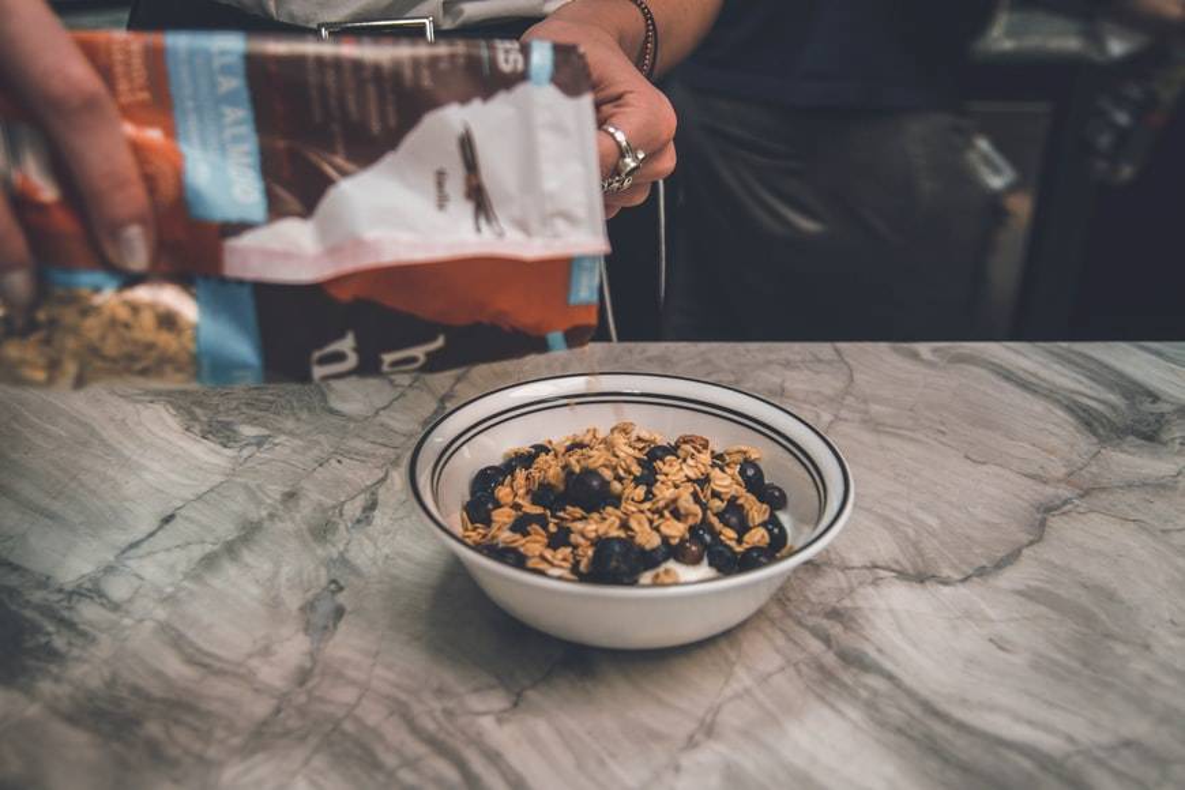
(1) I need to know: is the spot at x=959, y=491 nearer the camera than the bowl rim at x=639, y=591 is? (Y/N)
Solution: N
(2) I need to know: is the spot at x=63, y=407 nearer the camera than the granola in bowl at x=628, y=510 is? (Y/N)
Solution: N
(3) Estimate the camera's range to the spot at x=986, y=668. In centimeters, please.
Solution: 52.0 centimeters
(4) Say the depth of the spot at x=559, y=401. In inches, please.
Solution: 23.6 inches
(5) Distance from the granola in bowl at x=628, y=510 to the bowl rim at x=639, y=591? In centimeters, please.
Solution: 6.3 centimeters
